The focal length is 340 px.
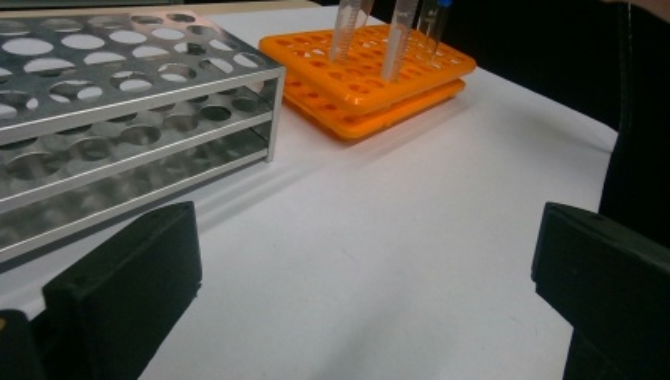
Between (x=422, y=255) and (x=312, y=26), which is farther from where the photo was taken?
(x=312, y=26)

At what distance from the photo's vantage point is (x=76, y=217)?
0.167 m

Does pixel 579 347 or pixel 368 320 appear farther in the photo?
pixel 368 320

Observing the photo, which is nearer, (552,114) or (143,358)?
(143,358)

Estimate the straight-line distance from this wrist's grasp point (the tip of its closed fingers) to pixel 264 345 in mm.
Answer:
90

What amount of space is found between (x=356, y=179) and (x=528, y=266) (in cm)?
13.7

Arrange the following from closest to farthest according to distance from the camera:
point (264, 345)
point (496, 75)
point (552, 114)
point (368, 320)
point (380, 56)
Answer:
point (264, 345) < point (368, 320) < point (380, 56) < point (552, 114) < point (496, 75)

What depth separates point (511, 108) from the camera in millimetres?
458

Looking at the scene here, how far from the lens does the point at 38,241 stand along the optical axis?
0.155 meters

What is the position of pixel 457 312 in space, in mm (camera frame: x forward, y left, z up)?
(197, -72, -71)

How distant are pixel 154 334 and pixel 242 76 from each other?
15.3 centimetres

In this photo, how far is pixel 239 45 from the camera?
0.717 feet

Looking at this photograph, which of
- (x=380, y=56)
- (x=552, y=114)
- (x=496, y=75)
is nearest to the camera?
(x=380, y=56)

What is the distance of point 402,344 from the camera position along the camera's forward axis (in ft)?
0.573

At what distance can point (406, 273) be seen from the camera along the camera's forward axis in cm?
21.0

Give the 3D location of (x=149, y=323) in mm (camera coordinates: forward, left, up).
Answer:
(67, 36, -27)

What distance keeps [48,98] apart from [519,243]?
0.292 metres

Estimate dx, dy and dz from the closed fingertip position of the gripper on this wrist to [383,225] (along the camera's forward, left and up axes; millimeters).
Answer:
(124, -24, -18)

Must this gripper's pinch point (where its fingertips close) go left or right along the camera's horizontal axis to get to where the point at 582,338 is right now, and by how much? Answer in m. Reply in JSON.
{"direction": "right", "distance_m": 0.042}

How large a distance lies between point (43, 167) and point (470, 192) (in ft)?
0.918

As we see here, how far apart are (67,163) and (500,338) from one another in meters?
0.232

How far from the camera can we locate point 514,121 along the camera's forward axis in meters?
0.427

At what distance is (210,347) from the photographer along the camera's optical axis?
152mm

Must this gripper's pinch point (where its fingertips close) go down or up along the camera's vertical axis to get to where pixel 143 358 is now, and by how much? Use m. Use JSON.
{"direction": "down", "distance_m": 0.026}

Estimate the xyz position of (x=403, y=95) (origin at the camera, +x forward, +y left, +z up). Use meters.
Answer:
(0.301, -0.062, 0.082)

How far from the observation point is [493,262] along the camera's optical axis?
235 mm

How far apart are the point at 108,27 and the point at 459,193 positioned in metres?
0.269
